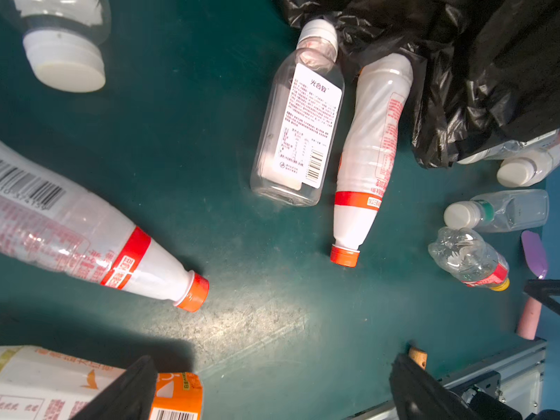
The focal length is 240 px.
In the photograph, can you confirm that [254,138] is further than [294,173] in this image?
Yes

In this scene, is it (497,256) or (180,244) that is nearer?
(180,244)

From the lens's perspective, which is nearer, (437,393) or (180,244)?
(437,393)

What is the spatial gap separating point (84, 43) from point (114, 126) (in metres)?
0.052

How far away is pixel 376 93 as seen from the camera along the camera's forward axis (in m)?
0.244

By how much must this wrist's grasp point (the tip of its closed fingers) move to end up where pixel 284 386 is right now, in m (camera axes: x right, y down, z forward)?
(0.009, 0.135, 0.171)

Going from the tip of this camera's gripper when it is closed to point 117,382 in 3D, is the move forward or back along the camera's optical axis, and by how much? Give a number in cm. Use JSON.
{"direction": "back", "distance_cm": 2.1}

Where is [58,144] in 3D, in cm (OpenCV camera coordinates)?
(-16.8, -4.6, 17.6)

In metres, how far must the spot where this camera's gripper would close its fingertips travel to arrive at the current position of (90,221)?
0.140

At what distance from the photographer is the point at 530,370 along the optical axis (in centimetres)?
51.4

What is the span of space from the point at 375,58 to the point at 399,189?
17.4 centimetres

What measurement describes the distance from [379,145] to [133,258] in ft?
0.776

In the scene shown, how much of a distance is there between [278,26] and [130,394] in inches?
11.67

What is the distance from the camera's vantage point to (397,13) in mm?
203

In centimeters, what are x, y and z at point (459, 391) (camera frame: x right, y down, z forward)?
(30.7, 28.8, 39.0)

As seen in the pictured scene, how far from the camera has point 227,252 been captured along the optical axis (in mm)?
232

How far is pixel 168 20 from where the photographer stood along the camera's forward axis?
20.9 cm

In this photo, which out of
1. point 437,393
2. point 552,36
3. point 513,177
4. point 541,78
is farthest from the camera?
point 513,177

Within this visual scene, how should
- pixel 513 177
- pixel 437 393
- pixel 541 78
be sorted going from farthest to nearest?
pixel 513 177 > pixel 541 78 > pixel 437 393

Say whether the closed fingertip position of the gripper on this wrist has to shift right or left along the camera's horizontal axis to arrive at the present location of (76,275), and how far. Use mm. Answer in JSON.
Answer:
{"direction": "left", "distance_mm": 127}

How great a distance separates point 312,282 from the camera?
0.275m

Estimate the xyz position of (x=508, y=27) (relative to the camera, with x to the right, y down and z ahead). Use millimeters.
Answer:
(161, -120, 180)

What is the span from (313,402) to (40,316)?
0.957 ft

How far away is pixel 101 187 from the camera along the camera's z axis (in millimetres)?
187

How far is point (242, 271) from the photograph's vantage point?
23.8 centimetres

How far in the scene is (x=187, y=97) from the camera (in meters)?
0.215

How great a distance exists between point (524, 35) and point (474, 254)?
0.792 feet
